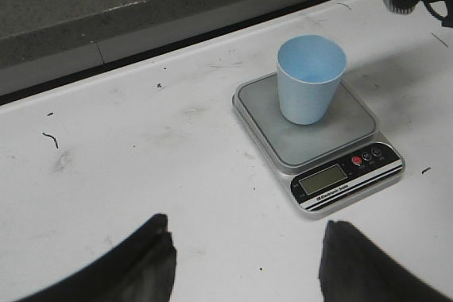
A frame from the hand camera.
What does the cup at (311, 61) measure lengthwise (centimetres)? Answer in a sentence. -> At full length, the cup at (311, 61) measures close to 9.9 cm.
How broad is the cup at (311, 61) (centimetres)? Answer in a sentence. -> The width across the cup at (311, 61) works out to 6.7 cm.
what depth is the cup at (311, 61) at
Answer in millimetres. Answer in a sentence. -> From where the picture was taken, the cup at (311, 61) is about 457 mm away.
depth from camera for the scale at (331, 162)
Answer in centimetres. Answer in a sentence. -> The scale at (331, 162) appears at a camera distance of 45.6 cm.
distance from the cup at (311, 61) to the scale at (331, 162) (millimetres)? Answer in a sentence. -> The real-world distance between the cup at (311, 61) and the scale at (331, 162) is approximately 120 mm.
